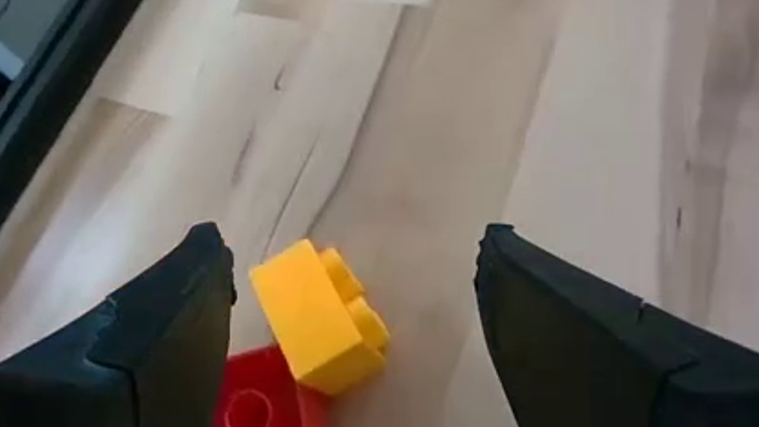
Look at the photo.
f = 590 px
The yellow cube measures 1 in across.
